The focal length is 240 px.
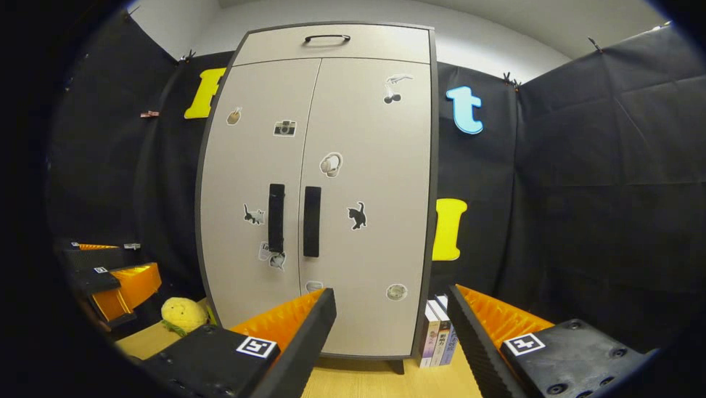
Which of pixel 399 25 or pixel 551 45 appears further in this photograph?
pixel 551 45

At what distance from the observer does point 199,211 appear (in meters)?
0.46

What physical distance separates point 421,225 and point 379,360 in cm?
44.4

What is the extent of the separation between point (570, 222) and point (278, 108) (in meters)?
1.15

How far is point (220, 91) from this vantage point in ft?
1.47

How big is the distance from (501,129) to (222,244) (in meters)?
1.31

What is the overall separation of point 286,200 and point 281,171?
6.5cm

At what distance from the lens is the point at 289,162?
44.3 cm

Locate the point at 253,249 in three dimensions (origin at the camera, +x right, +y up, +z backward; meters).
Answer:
(-0.212, -0.121, -0.450)

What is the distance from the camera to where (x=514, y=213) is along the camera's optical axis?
101.8 centimetres

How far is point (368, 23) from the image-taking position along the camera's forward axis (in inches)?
16.98

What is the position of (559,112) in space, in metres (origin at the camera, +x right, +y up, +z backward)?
(0.920, 0.442, -0.666)

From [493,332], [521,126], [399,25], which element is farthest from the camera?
[521,126]

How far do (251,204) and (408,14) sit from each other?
1826mm

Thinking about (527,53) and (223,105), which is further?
(527,53)

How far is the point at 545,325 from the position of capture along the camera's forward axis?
0.218 ft

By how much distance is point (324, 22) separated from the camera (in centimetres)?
43.9

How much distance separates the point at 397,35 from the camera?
1.397 ft

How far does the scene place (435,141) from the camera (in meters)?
0.42

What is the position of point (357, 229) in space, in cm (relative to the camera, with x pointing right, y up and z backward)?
(0.7, -6.6, -43.8)

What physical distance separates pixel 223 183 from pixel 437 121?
476mm

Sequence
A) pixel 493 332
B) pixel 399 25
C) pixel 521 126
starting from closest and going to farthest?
pixel 493 332 < pixel 399 25 < pixel 521 126

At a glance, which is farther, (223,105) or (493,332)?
(223,105)
